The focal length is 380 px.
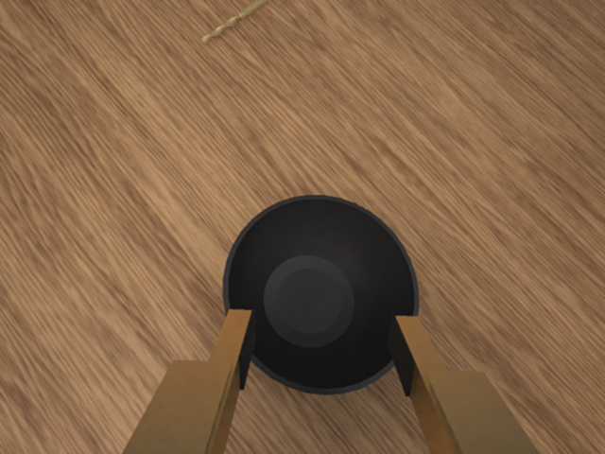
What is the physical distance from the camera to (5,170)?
262 millimetres

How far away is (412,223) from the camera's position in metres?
0.31

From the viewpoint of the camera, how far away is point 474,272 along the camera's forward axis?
0.988ft

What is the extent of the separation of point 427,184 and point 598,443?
0.725 ft

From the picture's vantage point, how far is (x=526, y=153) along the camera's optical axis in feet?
1.17

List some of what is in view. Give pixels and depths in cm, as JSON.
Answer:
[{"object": "bowl", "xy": [320, 292], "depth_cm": 26.8}]

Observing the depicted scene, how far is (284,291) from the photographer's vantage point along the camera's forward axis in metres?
0.26

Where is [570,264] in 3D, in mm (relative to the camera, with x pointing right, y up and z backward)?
(225, -31, -322)

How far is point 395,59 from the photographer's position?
37.1 centimetres

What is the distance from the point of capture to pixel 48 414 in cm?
21.7

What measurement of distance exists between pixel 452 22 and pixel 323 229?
297mm

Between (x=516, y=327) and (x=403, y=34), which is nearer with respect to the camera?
(x=516, y=327)

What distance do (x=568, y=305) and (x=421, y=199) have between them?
0.14 meters

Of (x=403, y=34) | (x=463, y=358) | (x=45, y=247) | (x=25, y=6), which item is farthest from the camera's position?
(x=403, y=34)

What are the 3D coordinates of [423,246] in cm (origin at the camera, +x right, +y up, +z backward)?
(9.6, -1.5, -30.1)

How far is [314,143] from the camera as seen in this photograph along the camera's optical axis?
0.32 meters

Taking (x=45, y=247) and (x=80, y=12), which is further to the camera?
(x=80, y=12)

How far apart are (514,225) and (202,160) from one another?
0.863 feet
